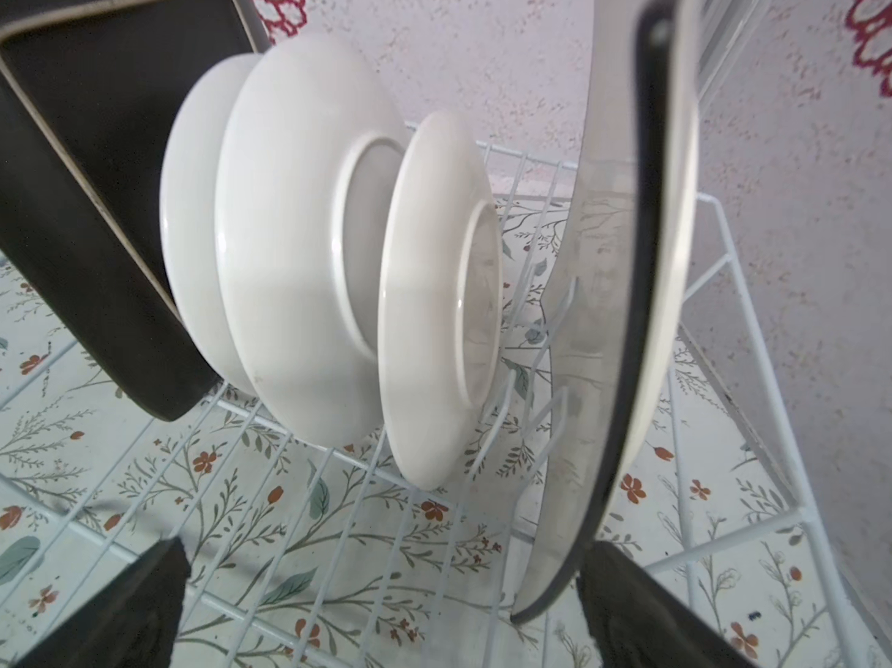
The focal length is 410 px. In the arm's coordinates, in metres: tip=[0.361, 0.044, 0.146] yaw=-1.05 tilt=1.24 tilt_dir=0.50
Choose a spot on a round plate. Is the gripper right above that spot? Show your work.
Round plate: pixel (441, 250)
Where the gripper would land: (365, 661)
Gap right in the picture ≈ 0.022 m
Gap up in the picture ≈ 0.101 m
Picture right, in the arm's axes = (cos(yaw), sin(yaw)) = (cos(-1.05), sin(-1.05)) = (0.498, -0.867)
Picture up, in the arm's axes = (-sin(yaw), cos(yaw)) = (0.867, 0.498)
Move = gap right × picture right + gap up × picture up = 0.022 × (0.498, -0.867) + 0.101 × (0.867, 0.498) = (0.099, 0.031) m
New position = tip + move = (0.361, 0.044) + (0.099, 0.031) = (0.460, 0.075) m
Length of the move = √(0.099² + 0.031²) = 0.104 m
Lined up (within 0.02 m)? 0.104 ≥ 0.02, so no
